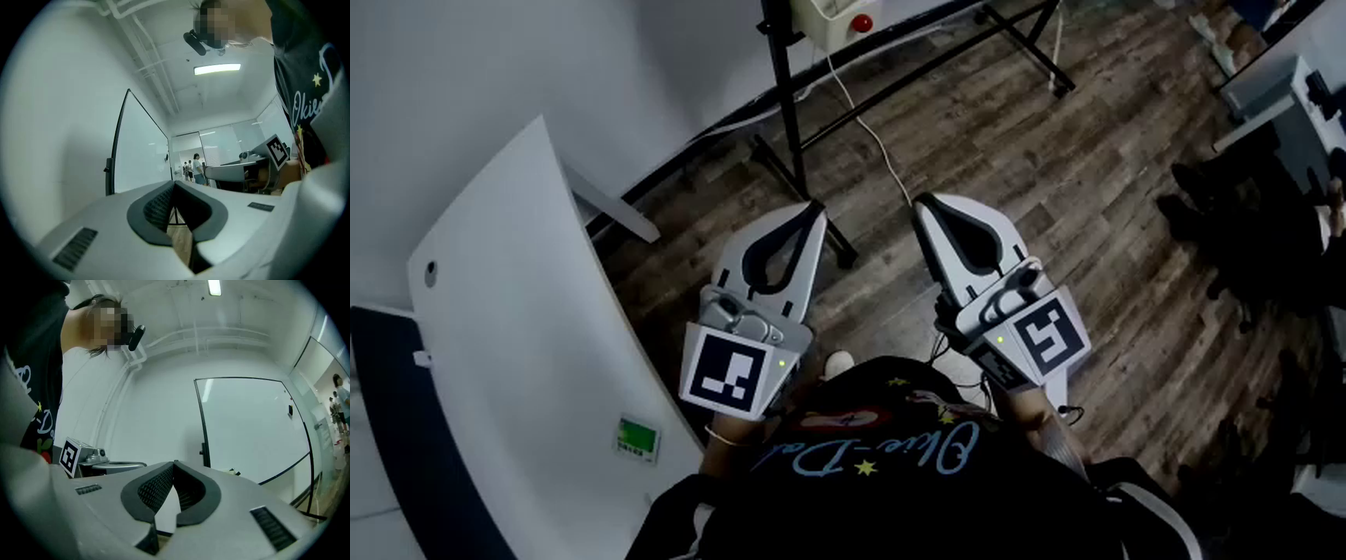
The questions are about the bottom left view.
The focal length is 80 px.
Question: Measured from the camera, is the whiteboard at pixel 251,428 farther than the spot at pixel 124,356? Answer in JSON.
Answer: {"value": false}

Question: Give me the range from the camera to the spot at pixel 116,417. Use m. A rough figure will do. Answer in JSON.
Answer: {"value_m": 1.04}

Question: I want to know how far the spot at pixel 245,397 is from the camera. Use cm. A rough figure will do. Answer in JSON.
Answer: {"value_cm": 52}

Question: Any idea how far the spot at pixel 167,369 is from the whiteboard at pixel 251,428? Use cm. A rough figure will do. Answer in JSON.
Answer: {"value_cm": 164}

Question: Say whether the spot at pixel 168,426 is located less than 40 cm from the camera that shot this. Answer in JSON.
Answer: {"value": false}

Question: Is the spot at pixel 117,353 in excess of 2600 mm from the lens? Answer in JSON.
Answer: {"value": false}

